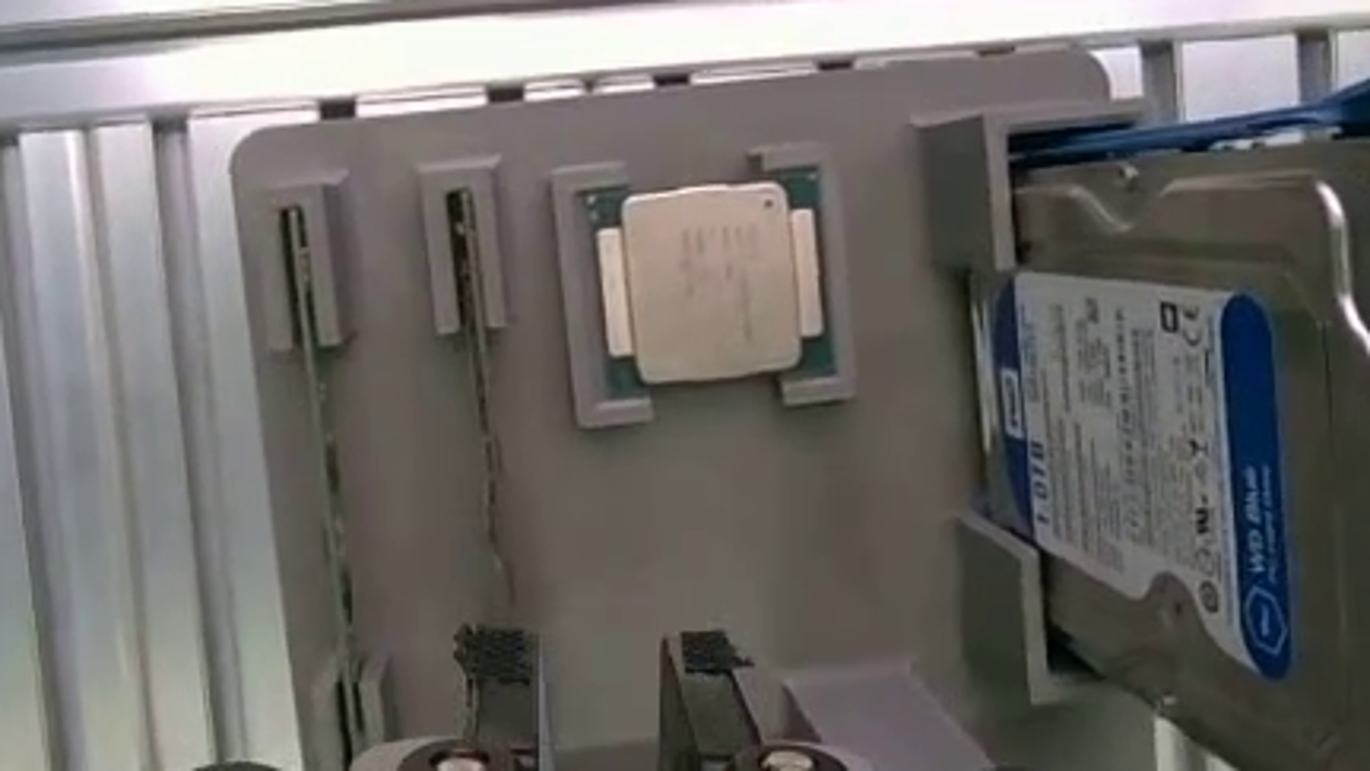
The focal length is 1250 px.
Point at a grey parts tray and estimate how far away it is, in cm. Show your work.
Pixel: (467, 448)
Edge pixels: (270, 460), (971, 388)
Size in the image = sqrt((971 - 270)**2 + (460 - 388)**2) = 705 px
Actual size ~ 16.6 cm
Distance = focal length * actual size / size in the image = 1250 * 16.6 / 705 = 29.4 cm
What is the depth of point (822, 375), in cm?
28.4
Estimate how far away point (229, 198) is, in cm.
29.4
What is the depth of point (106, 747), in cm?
30.3
